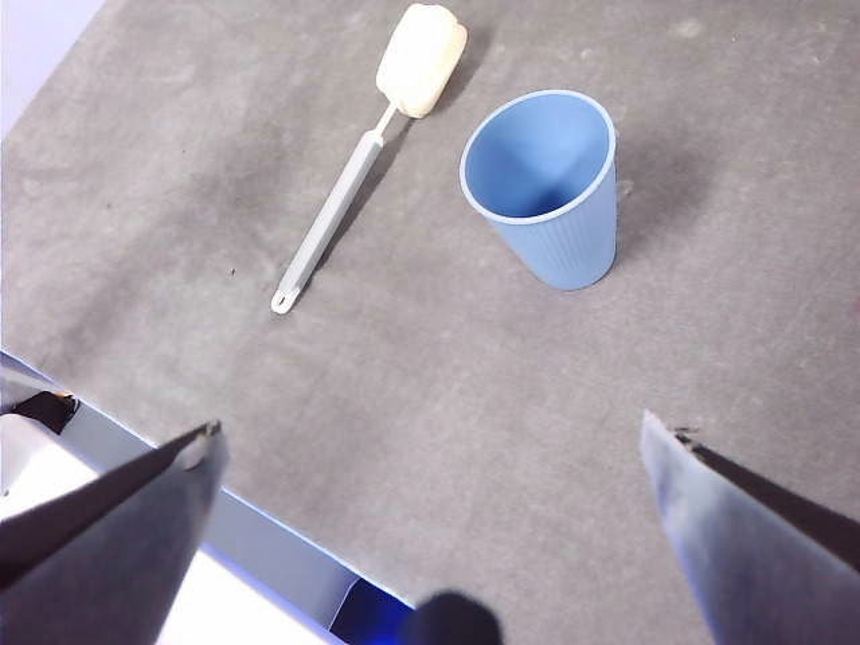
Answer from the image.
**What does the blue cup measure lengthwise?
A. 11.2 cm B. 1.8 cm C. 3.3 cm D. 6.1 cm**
A.

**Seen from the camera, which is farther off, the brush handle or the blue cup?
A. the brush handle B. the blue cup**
A.

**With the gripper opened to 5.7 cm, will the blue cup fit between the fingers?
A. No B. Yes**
A.

